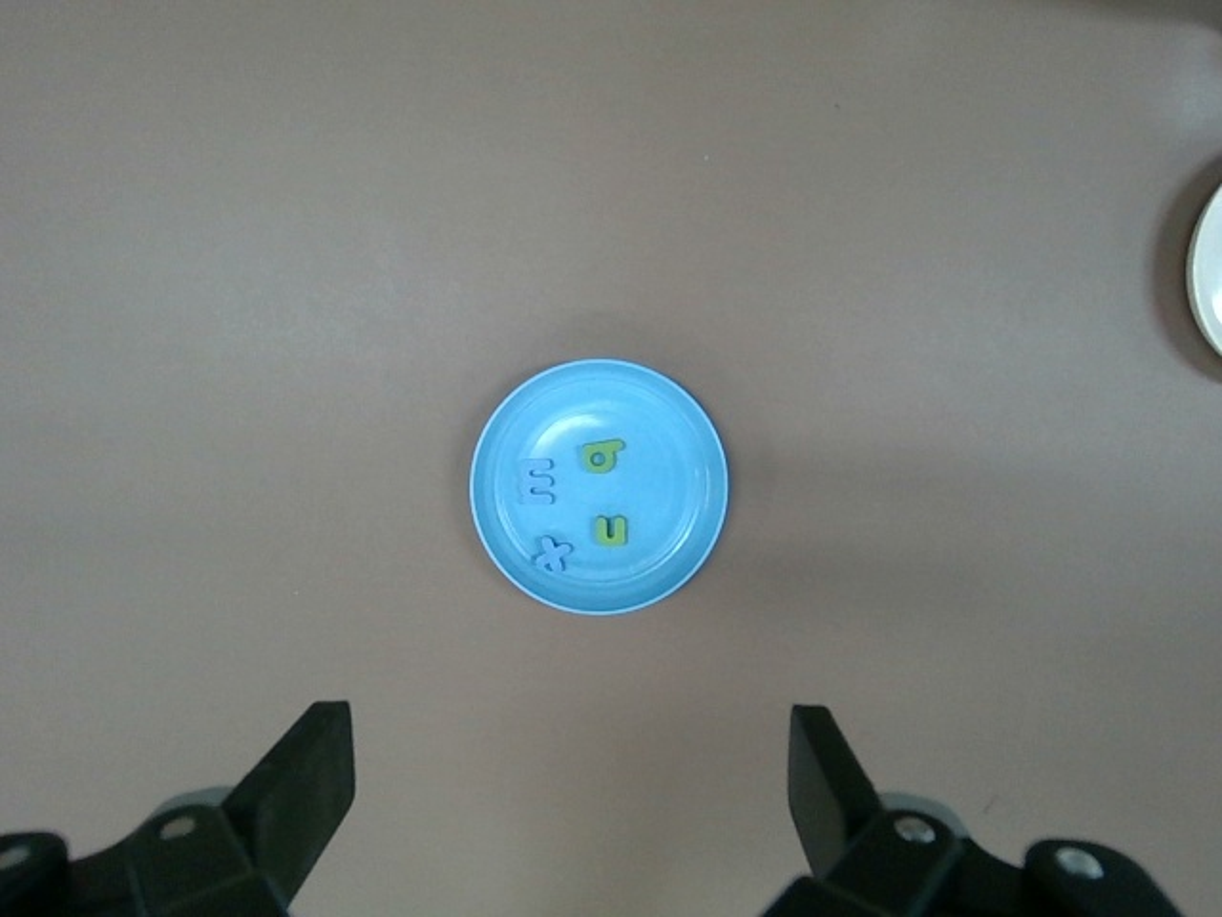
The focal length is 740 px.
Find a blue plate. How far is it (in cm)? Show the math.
Pixel: (600, 478)
Opposite edges: (470, 487), (726, 487)
Size in the image = 726 - 470 = 256 px
Physical size ≈ 19.9 cm
Distance = focal length · physical size / size in the image = 740 · 19.9 / 256 = 57.5 cm
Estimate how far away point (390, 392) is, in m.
0.585
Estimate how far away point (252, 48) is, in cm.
55.1
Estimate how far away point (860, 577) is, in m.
0.619
